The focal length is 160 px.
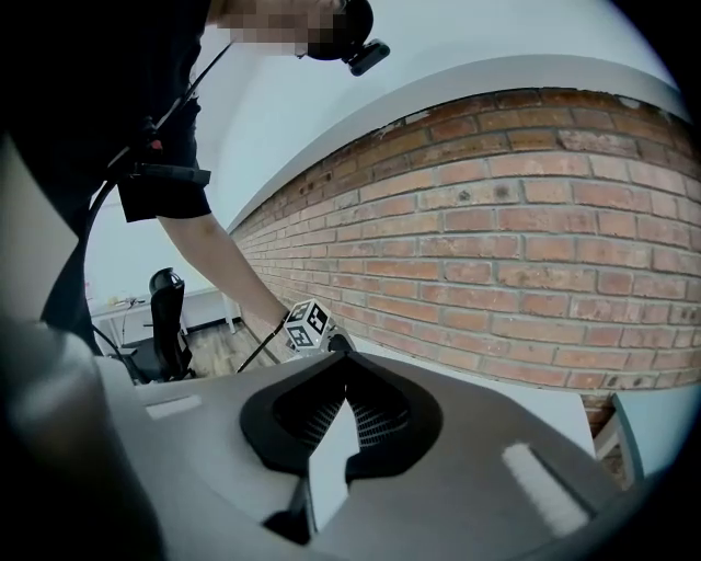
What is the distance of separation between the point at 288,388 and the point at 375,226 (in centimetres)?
46.8

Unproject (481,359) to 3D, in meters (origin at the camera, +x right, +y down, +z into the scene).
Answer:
(0.332, 0.205, 0.324)

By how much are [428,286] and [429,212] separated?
186 millimetres

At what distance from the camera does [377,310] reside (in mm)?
524

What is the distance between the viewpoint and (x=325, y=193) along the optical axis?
1.916ft

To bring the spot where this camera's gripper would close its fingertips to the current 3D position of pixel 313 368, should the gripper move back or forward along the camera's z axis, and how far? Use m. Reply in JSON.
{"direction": "back", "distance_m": 0.022}

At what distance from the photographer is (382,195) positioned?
1.422 ft

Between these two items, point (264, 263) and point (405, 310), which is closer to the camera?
point (405, 310)

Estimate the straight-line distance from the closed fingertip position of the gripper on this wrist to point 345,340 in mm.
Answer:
317

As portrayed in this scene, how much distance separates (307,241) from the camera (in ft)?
2.357

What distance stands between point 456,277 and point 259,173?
0.927 metres

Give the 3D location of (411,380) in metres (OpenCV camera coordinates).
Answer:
(0.031, 0.051, 0.071)

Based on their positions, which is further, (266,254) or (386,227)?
(266,254)

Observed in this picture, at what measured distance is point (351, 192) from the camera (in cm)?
50.5

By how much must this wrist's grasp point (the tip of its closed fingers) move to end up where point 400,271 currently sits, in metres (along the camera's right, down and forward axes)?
(0.148, -0.074, 0.338)

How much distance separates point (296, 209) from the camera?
29.01 inches

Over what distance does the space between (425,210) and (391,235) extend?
0.112 m

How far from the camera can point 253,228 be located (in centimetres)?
120.9

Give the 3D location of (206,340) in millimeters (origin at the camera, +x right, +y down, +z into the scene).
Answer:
(-1876, 810, 1682)

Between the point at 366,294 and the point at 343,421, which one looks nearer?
the point at 343,421

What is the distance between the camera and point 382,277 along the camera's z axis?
0.488m

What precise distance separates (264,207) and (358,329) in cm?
100.0

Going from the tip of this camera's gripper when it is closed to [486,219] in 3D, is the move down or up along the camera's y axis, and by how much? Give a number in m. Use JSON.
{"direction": "up", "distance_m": 0.178}

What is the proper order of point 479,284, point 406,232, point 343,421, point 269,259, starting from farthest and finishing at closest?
point 269,259 → point 406,232 → point 479,284 → point 343,421

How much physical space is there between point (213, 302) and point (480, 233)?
2.900 metres

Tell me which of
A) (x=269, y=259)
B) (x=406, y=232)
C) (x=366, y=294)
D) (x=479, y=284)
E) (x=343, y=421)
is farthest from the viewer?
(x=269, y=259)

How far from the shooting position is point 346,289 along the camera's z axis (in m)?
0.603
